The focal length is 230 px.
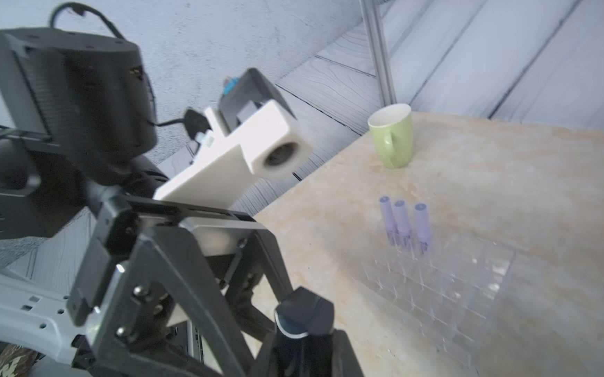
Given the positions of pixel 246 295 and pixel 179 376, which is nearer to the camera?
pixel 179 376

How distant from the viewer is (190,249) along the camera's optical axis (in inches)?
4.03

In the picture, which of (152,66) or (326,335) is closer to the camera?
(326,335)

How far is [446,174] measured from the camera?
42.0cm

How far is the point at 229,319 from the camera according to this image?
95 mm

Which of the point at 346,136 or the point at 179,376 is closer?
the point at 179,376

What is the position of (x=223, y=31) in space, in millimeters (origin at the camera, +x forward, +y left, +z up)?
(506, 164, 302)

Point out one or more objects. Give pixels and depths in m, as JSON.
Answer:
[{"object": "organizer", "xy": [456, 290], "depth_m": 0.278}]

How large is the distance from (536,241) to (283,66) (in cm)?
55.4

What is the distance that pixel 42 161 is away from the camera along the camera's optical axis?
0.137 meters

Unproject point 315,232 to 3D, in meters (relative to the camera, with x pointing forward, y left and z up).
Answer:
(0.449, -0.026, -0.082)

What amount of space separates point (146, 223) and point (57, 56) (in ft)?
0.277

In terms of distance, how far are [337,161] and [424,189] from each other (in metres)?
0.237

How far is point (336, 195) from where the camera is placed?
50.6 centimetres

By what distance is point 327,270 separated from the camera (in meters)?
0.374

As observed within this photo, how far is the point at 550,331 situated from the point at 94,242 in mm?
371

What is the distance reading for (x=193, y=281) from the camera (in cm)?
9.5

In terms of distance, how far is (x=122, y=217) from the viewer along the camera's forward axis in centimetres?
10.4
